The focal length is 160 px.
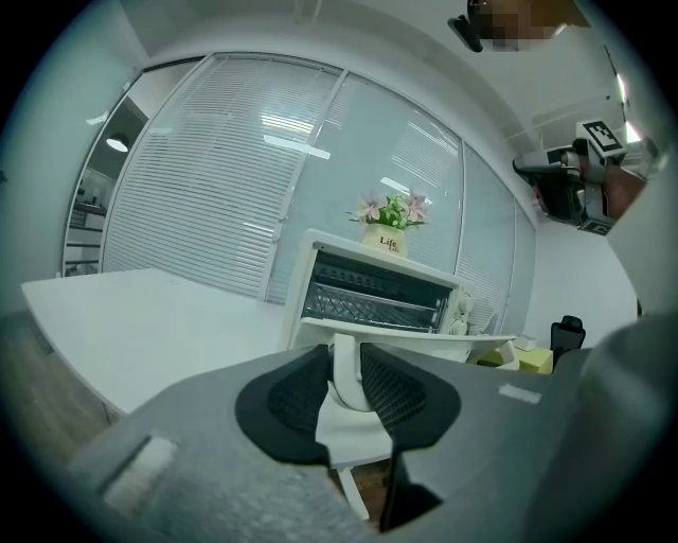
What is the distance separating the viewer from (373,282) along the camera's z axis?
305 mm

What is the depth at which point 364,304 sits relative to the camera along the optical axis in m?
0.301

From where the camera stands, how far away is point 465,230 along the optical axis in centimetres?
96.8

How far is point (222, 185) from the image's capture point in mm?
586

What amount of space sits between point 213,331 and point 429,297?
0.531m

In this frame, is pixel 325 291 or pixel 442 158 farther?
pixel 442 158

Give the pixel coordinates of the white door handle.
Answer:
(346, 384)

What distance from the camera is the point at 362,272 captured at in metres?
0.296

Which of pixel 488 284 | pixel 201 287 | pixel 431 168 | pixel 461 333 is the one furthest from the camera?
pixel 488 284

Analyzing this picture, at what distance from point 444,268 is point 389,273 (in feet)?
2.766

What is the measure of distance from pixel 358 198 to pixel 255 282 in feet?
2.043

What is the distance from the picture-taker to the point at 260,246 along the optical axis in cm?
64.9

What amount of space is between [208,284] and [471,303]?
949 mm

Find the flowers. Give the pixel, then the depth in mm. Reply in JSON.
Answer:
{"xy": [392, 209], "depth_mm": 332}

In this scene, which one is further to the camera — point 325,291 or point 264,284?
point 264,284

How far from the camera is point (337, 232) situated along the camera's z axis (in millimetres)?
734

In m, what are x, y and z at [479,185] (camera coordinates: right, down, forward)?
(1.188, -0.704, 1.025)

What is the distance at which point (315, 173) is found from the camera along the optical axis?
691mm

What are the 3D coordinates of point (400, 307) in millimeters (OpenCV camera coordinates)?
(128, 85, 323)
